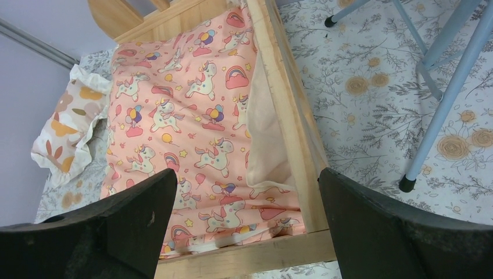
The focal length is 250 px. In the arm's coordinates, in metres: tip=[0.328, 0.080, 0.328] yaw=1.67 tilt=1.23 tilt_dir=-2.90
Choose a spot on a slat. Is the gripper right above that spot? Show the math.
Slat: pixel (283, 252)
Going straight down, the gripper lands at: (320, 207)
Gap right in the image ≈ 0.013 m, after correcting for the viewing angle (in raw pixels, the point is left of the landing spot)
Gap up in the image ≈ -0.045 m
Image right, in the arm's axes = (cos(yaw), sin(yaw)) = (cos(1.67), sin(1.67)) = (-0.099, 0.995)
Image up, in the arm's axes = (-sin(yaw), cos(yaw)) = (-0.995, -0.099)
Move = gap right × image right + gap up × image up = 0.013 × (-0.099, 0.995) + (-0.045) × (-0.995, -0.099) = (0.043, 0.017) m
Goal = tip + move = (0.328, 0.080) + (0.043, 0.017) = (0.371, 0.097) m
Length of the move = √(0.043² + 0.017²) = 0.046 m
Lined up (within 0.02 m)? 0.046 ≥ 0.02, so no
